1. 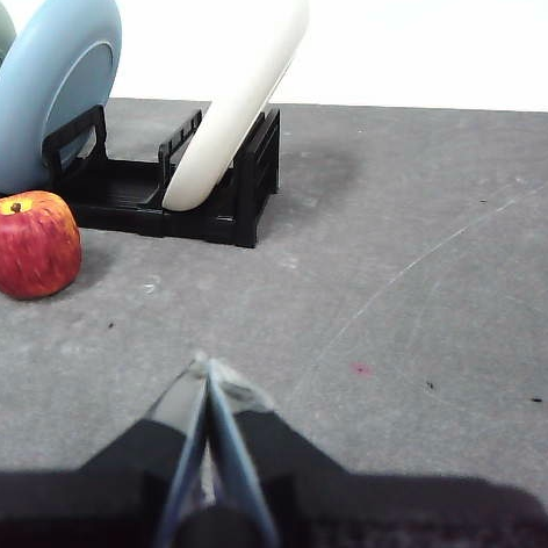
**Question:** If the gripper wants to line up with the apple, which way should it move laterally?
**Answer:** Left

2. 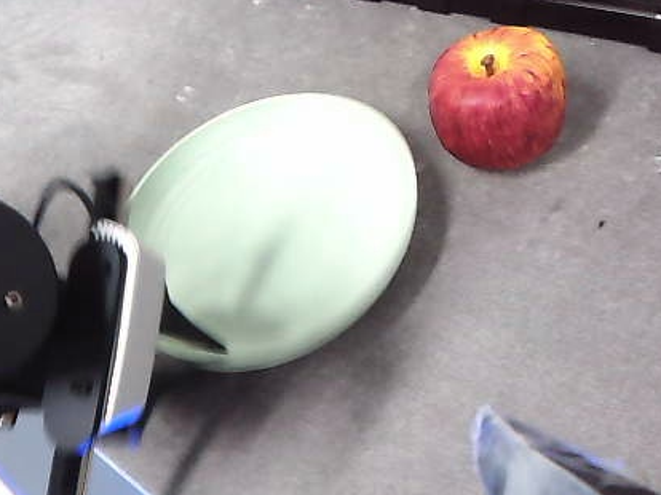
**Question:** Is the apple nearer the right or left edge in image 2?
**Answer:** Right

